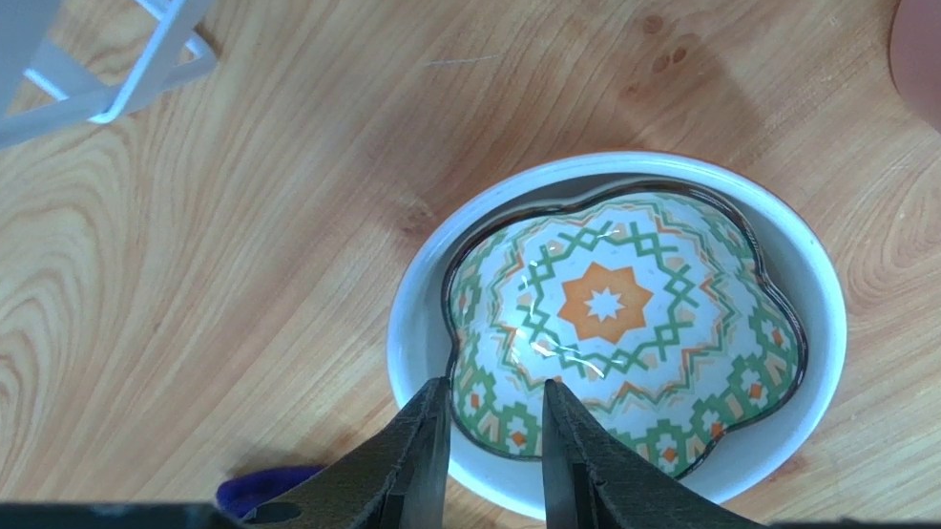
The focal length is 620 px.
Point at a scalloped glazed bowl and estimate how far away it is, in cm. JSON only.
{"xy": [560, 188], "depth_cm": 14.4}
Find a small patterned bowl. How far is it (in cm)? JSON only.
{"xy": [611, 295], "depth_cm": 19.4}
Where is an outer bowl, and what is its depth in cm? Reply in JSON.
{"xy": [751, 453], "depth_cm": 17.8}
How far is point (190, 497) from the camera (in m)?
0.29
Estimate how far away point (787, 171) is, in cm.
18.8
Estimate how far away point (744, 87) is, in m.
0.18
